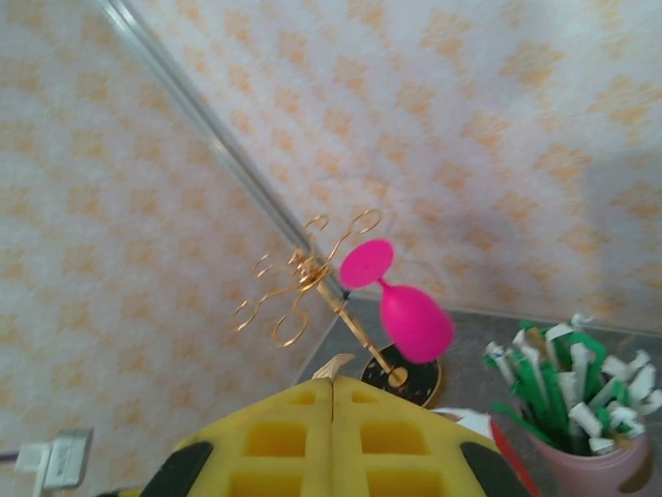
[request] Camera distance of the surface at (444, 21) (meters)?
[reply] 0.416 meters
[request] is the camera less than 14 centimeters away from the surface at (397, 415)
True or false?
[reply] true
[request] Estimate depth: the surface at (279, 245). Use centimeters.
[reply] 91.3 centimeters
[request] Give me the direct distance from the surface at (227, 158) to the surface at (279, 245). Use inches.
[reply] 8.8 inches
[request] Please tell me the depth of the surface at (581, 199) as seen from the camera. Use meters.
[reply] 0.480 meters
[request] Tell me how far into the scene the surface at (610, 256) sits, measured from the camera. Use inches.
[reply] 20.3 inches
